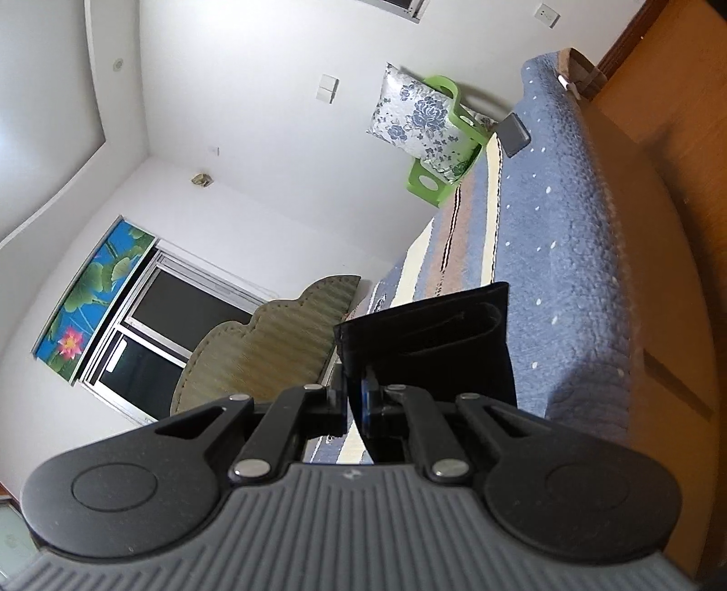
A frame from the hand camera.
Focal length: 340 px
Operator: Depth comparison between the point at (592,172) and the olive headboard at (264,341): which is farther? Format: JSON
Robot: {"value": "olive headboard at (264,341)"}
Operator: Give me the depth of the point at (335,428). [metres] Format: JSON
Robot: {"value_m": 0.1}
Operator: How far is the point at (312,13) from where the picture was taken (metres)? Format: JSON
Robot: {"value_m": 1.2}
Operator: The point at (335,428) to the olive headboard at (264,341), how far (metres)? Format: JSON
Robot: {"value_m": 2.1}
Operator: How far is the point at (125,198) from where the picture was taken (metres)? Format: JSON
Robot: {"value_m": 2.3}
